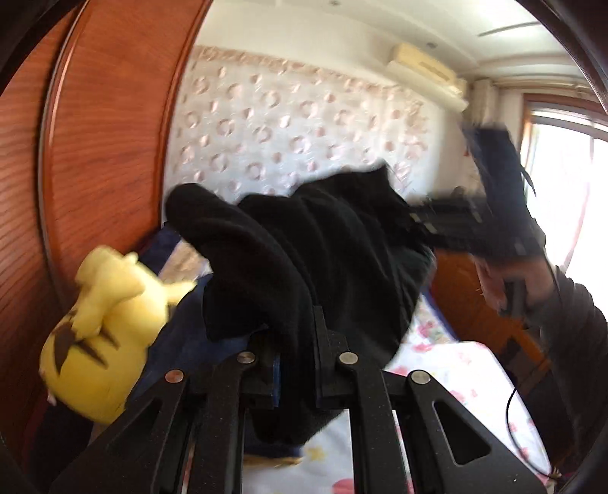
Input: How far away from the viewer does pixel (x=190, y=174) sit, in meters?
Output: About 1.81 meters from the camera.
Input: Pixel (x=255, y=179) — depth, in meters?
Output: Approximately 1.85 meters.
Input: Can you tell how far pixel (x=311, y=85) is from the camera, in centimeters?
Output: About 153 centimeters from the camera.
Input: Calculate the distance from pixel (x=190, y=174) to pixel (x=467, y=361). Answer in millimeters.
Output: They're about 2147 millimeters apart.
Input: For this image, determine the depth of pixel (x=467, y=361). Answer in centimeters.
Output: 37 centimeters, roughly.
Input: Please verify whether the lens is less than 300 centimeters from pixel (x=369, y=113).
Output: Yes
